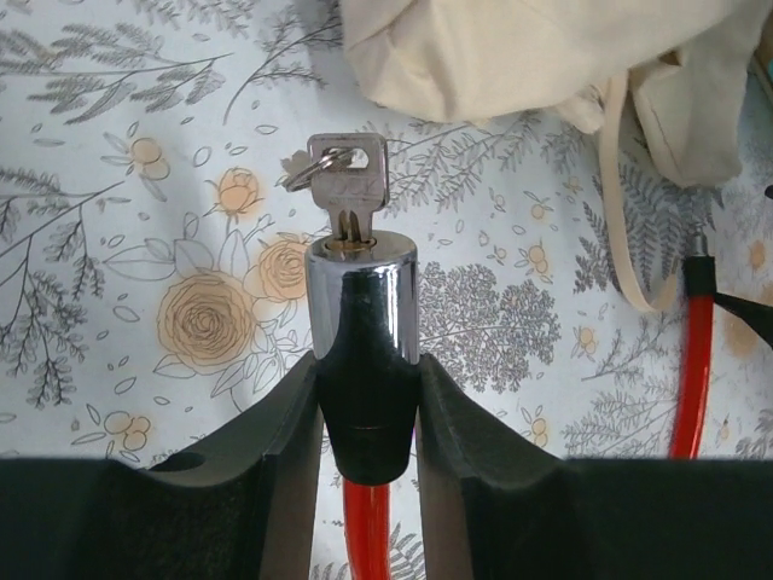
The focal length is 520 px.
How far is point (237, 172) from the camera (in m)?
0.221
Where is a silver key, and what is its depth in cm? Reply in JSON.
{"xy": [349, 187], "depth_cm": 10.9}
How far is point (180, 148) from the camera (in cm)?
21.1
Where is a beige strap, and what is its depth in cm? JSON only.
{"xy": [631, 290], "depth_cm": 31.8}
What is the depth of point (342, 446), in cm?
12.4
